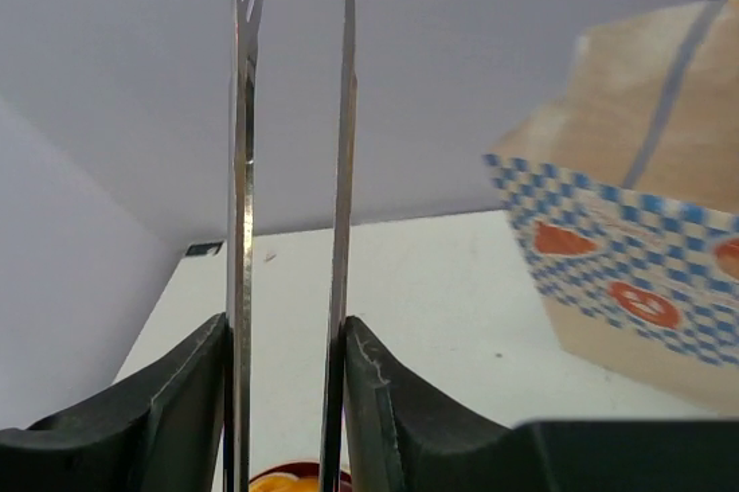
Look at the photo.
I need to know whether the paper bag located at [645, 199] is less than 6 in from the hand's fingertips. -> nope
